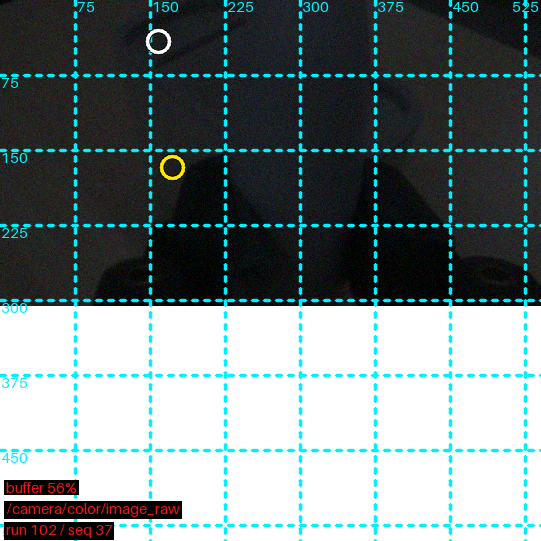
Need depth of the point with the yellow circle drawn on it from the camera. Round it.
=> approximately 26cm
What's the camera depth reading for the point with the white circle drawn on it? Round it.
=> approximately 27cm
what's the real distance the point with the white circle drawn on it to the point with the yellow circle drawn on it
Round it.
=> approximately 7cm
